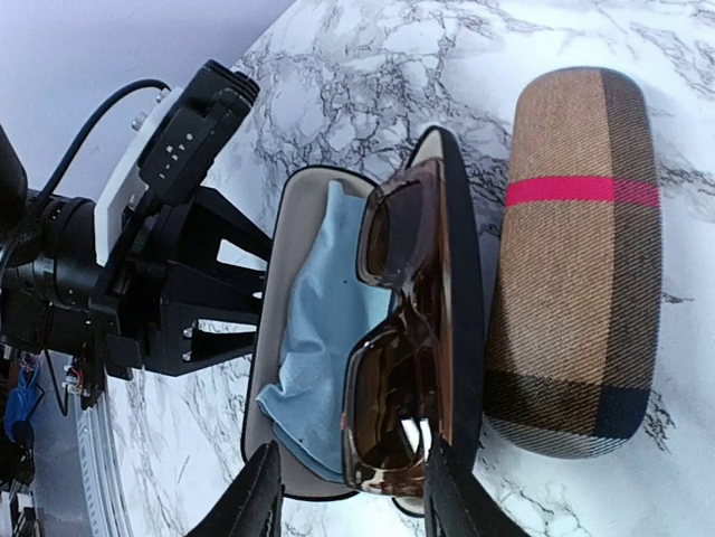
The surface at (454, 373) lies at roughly 11.4 cm from the camera.
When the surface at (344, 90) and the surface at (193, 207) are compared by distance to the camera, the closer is the surface at (193, 207).
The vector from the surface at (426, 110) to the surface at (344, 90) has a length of 8.6 cm.
